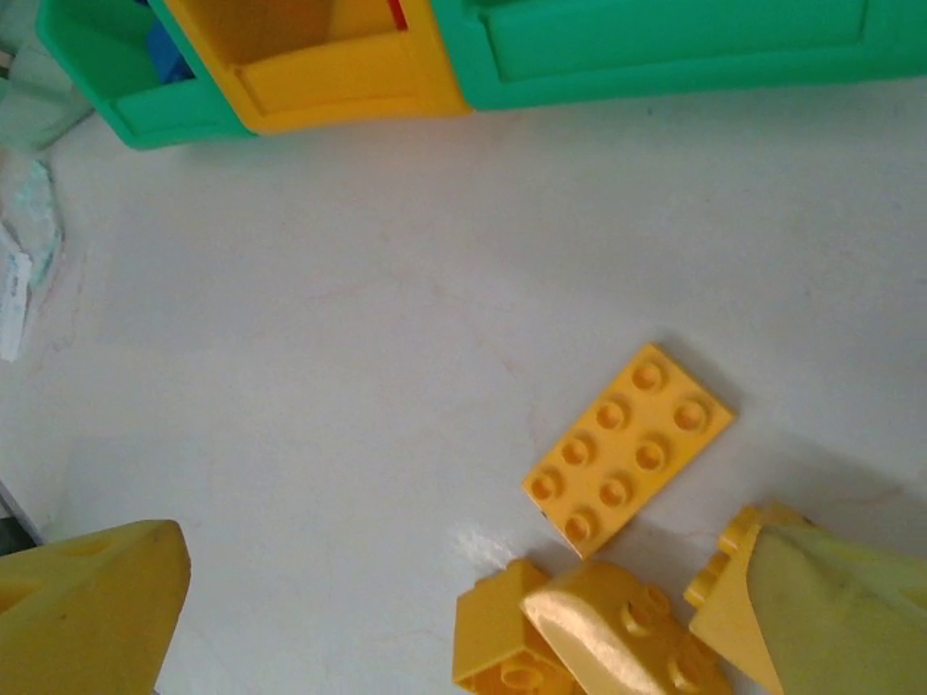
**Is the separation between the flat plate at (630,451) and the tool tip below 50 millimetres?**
nope

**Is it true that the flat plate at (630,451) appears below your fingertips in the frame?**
nope

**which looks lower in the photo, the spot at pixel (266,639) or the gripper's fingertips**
the spot at pixel (266,639)

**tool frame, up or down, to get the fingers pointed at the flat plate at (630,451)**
down

